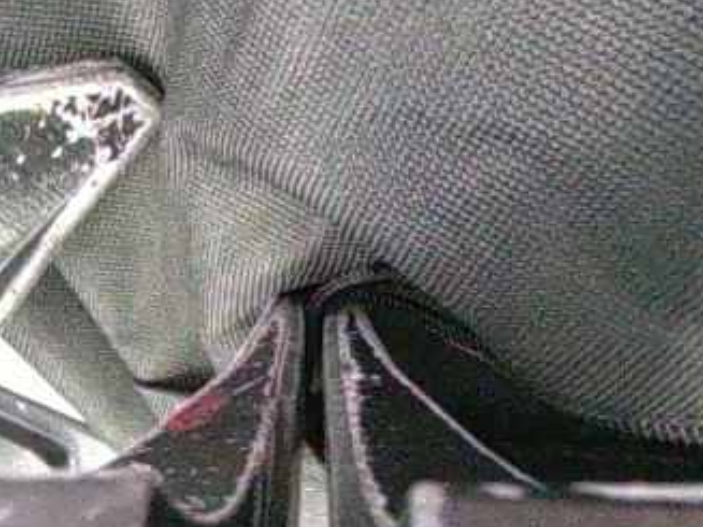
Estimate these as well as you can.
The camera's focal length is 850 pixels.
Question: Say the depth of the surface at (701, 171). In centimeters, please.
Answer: 10.7

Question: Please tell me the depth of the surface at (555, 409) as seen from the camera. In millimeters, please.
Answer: 137

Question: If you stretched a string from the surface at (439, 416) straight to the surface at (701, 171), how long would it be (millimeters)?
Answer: 47

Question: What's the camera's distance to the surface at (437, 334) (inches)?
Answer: 5.3

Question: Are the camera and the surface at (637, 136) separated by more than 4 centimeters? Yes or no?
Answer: yes

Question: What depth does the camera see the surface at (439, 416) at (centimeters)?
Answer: 9.4

